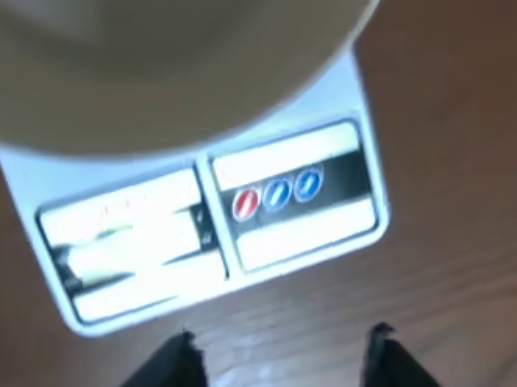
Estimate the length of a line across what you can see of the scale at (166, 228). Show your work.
Physical size: about 15.2 cm
Opposite edges: (31, 245), (377, 153)
Size in pixels = sqrt((377 - 31)^2 + (245 - 153)^2) = 358 px
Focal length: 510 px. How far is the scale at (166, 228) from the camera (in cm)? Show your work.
Depth = focal length * physical size / size in pixels = 510 * 15.2 / 358 = 21.7 cm
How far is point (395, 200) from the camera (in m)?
0.25
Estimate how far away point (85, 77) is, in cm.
18.0
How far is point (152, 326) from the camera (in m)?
0.24
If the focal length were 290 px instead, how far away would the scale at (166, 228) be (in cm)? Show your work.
Depth = focal length * physical size / size in pixels = 290 * 15.2 / 358 = 12.3 cm
